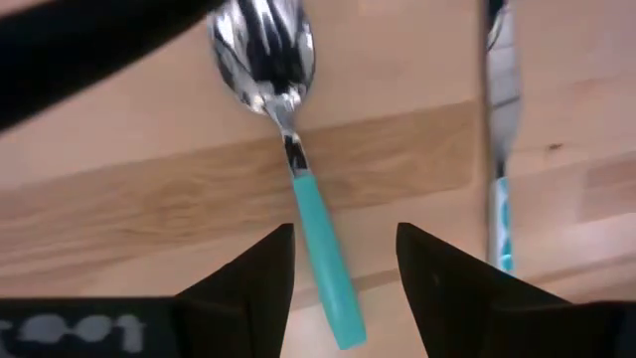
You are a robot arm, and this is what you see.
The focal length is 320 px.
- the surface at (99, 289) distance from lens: 16.6 centimeters
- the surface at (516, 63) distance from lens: 15.6 centimeters
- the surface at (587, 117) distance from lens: 17.5 centimeters
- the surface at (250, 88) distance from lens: 13.3 centimeters
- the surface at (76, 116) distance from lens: 13.3 centimeters
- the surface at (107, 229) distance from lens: 15.4 centimeters
